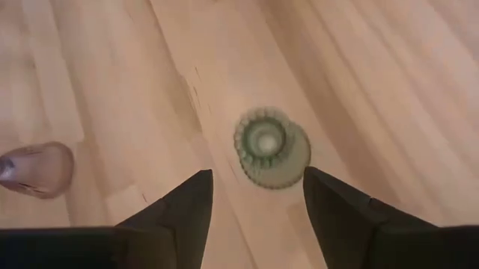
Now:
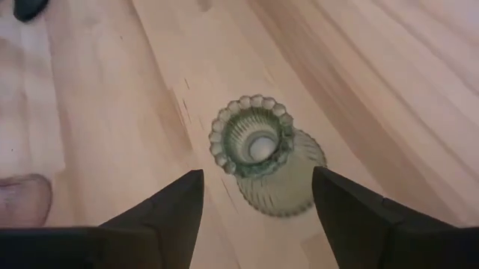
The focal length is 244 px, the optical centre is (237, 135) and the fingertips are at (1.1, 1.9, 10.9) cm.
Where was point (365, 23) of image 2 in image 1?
[356, 37]
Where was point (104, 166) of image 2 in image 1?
[121, 139]
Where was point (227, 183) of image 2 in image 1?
[231, 161]
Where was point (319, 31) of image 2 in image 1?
[317, 39]
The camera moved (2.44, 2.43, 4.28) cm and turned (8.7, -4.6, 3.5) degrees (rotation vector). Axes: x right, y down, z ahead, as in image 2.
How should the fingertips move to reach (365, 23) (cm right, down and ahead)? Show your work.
Match in image 1: (356, 37)
Lens distortion: small
Without the rotation = (356, 37) rotated by (-8.7, 4.6, -3.5) degrees = (369, 67)
Shift in y = 67 - 23 = 44 px
Pixels from centre = 67 - 135 = -68 px
Depth = (focal length × move down - pixels from centre × move ahead) / shift = (244 × 2.43 - (-68) × 4.28) / 44 = (592.92 - (-291.04)) / 44 = 883.96 / 44 = 20.1 cm
Right of the camera ≈ 10.7 cm
Down from the camera ≈ -9.4 cm
Offset = (right, down, depth) - fingertips = (10.7, -9.4, 20.1) - (1.1, 1.9, 10.9) = (9.6, -11.3, 9.2) cm
Would closing now pinch that exact spot? no
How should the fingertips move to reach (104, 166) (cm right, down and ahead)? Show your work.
Match in image 1: (121, 139)
Lens distortion: small
Without the rotation = (121, 139) rotated by (-8.7, 4.6, -3.5) degrees = (144, 182)
Shift in x = 144 - 104 = 40 px
Pixels from centre = 144 - 237 = -93 px
Depth = (focal length × move right - pixels from centre × move ahead) / shift = (244 × 2.44 - (-93) × 4.28) / 40 = (595.36 - (-398.04)) / 40 = 993.4 / 40 = 24.8 cm
Right of the camera = (x - centre x) × depth / focal length = (104 - 237) × 24.8 / 244 = -13.5 cm
Down from the camera = (y - centre y) × depth / focal length = (166 - 135) × 24.8 / 244 = 3.2 cm
Offset = (right, down, depth) - fingertips = (-13.5, 3.2, 24.8) - (1.1, 1.9, 10.9) = (-14.6, 1.3, 13.9) cm
Would closing now pinch that exact spot? no
